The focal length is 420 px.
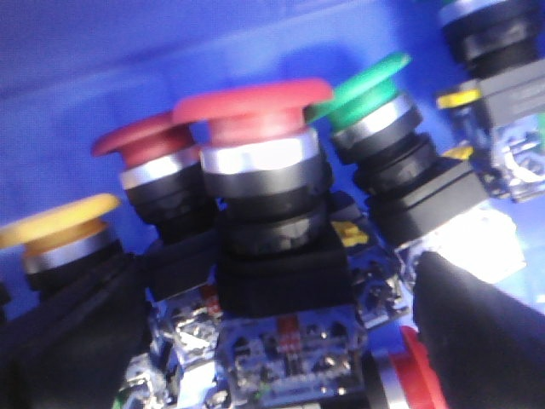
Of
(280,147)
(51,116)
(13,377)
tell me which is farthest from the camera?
(51,116)

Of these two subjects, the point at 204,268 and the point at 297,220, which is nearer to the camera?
the point at 297,220

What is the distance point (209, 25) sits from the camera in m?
0.135

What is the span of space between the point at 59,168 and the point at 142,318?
62 mm

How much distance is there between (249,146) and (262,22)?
0.073 m

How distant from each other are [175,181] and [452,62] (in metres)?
0.099

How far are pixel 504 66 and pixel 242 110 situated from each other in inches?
3.53

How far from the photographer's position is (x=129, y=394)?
0.408 ft

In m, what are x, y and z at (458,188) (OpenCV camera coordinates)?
(0.053, 0.000, 0.121)

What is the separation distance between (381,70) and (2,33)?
0.111 m

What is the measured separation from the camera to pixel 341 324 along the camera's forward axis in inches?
3.61

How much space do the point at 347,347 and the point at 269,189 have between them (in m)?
0.039

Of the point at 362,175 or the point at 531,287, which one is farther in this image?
the point at 531,287

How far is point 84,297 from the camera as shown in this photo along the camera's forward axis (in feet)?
0.288

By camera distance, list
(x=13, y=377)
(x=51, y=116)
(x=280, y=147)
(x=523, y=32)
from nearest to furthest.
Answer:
(x=13, y=377) → (x=280, y=147) → (x=523, y=32) → (x=51, y=116)

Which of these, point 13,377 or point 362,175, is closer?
point 13,377

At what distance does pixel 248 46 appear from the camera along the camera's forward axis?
0.141 m

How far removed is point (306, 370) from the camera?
9.3 centimetres

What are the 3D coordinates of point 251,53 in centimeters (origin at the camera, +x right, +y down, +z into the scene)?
(-0.7, -4.5, 14.1)

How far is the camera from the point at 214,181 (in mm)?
89

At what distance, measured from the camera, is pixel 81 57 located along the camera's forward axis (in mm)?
134

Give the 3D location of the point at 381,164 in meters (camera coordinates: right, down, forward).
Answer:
(0.031, -0.007, 0.123)

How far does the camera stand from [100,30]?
0.129m
